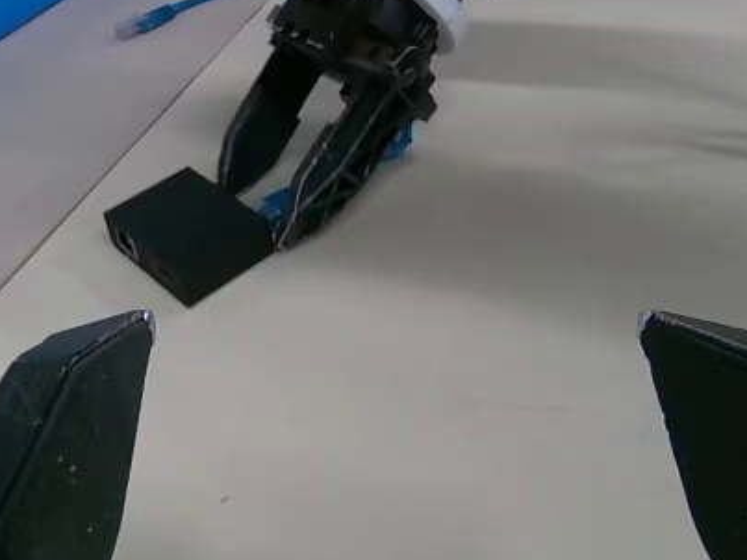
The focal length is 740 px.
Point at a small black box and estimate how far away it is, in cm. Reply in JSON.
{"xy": [184, 229], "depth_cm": 28.4}
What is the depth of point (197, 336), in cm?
26.3
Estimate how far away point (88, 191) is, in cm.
33.4
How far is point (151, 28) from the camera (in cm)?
45.0
